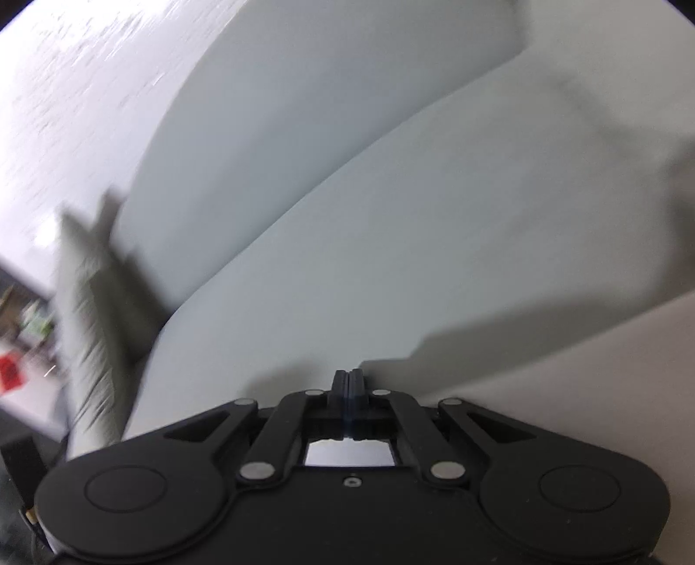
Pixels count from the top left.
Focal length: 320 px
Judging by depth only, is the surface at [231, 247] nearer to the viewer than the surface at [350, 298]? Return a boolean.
False
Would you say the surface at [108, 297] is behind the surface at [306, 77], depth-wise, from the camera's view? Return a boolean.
True
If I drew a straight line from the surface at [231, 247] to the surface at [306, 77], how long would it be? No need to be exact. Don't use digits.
Three hundred thirty-five millimetres
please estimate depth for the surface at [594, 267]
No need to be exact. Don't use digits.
One hundred five millimetres
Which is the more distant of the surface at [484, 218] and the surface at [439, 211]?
The surface at [439, 211]
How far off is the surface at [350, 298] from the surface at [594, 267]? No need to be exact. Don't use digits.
One hundred forty-eight millimetres
